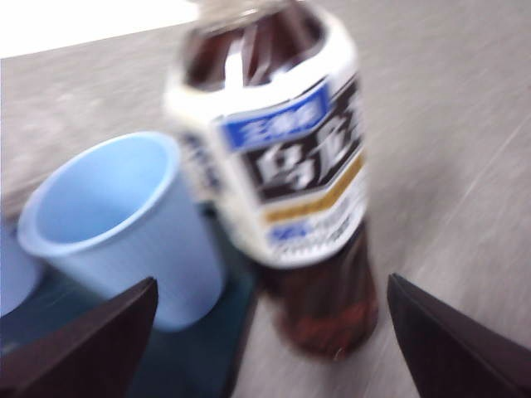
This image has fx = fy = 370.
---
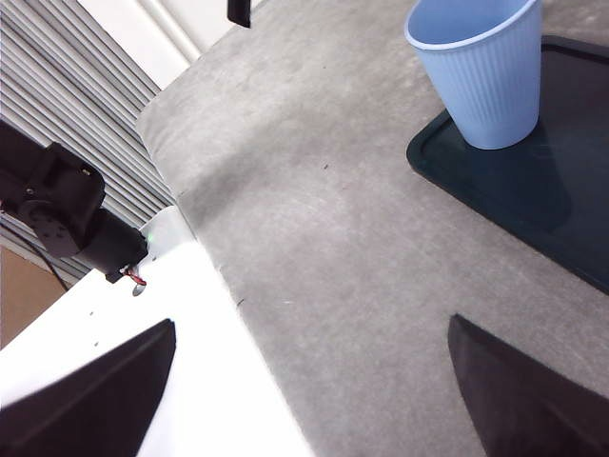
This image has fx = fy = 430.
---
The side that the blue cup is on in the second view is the right.
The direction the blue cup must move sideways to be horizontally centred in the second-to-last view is right.
